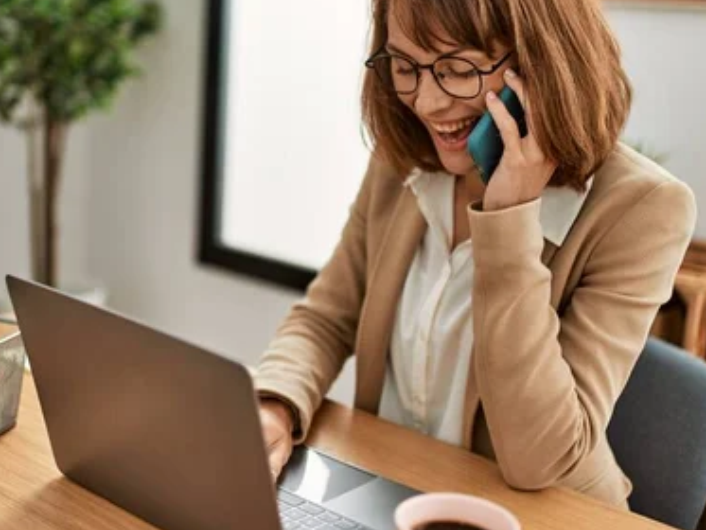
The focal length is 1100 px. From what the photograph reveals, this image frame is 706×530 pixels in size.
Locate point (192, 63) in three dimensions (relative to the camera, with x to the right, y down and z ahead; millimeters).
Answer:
(-479, -600, 3229)

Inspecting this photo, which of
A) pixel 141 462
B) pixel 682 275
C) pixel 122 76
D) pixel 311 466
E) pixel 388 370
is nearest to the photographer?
pixel 141 462

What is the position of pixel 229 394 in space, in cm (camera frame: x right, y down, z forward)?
(-9, 10, 85)

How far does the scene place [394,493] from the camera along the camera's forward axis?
44.6 inches

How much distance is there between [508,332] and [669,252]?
0.76ft

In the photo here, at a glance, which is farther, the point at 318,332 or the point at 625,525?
the point at 318,332

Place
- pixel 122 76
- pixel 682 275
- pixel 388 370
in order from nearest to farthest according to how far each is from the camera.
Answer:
pixel 388 370
pixel 682 275
pixel 122 76

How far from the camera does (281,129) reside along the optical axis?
10.1 ft

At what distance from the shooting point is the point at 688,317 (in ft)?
6.40

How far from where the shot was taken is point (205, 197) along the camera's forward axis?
3.27 metres

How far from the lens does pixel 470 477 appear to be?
1205 mm

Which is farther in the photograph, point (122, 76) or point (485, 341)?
point (122, 76)

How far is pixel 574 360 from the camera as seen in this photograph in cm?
126

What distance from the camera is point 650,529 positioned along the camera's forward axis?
1106mm

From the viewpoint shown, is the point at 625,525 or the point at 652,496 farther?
the point at 652,496

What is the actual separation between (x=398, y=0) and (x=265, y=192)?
190 cm

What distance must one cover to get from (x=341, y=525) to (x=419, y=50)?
1.88 ft

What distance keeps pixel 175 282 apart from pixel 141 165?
1.27 feet

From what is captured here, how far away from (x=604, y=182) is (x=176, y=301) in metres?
2.29

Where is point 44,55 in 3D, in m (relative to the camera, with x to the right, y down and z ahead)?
(-0.81, -0.55, 2.81)

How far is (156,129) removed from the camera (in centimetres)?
336

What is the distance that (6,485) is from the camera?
3.61 feet

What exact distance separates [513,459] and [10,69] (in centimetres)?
210
